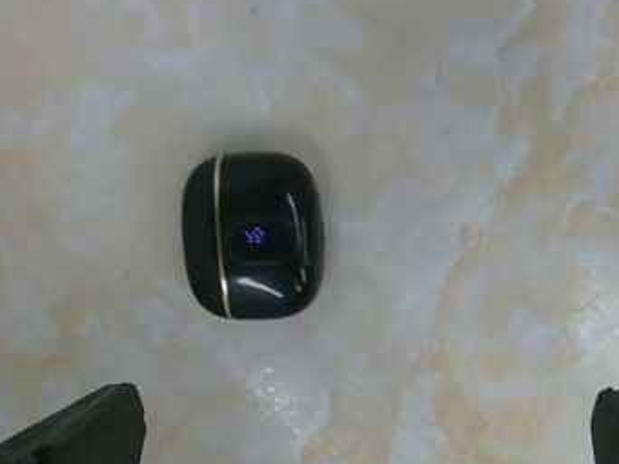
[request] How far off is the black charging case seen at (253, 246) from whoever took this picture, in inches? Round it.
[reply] The black charging case seen at (253, 246) sits about 10 inches away.
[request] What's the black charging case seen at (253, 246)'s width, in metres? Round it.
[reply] Approximately 0.04 metres.
